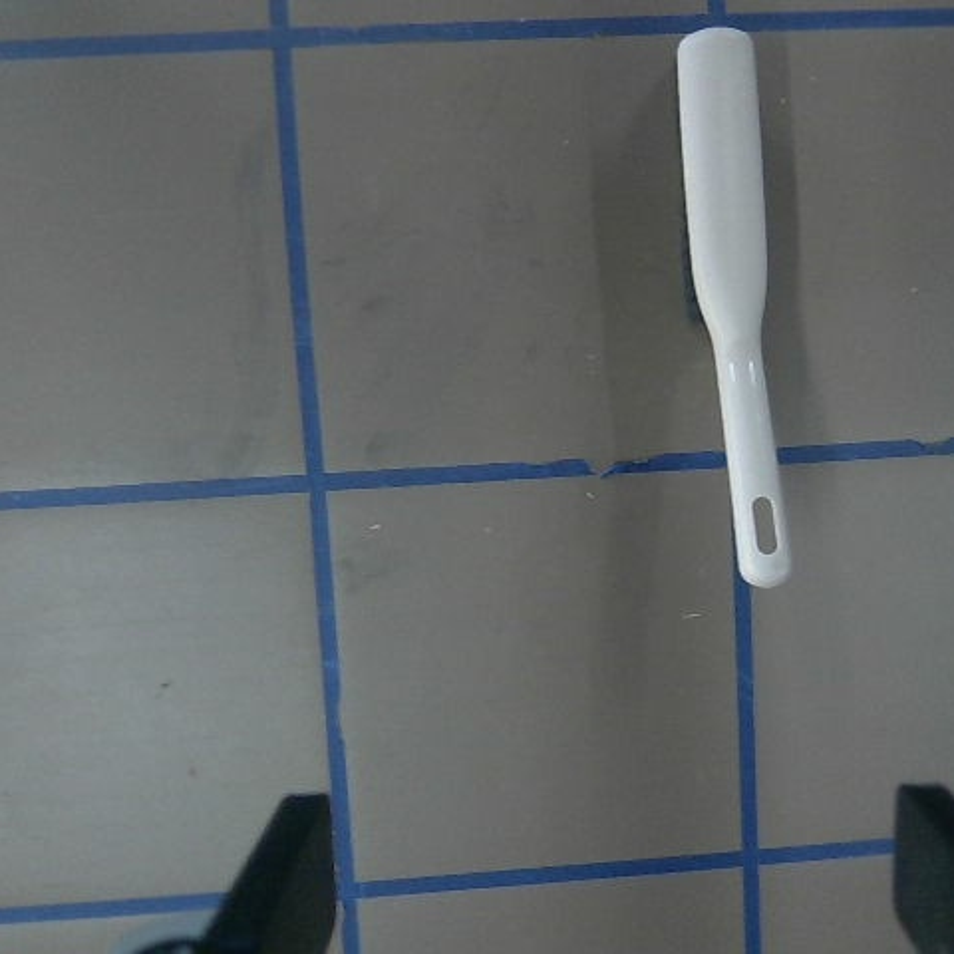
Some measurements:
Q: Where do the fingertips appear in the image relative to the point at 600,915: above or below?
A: above
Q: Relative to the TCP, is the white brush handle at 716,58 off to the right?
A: yes
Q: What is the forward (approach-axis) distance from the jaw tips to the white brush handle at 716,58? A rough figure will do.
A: 32 centimetres
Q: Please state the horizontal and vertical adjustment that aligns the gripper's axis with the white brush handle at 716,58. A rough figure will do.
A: 7 centimetres to the right, 23 centimetres up
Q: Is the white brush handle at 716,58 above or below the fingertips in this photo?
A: above
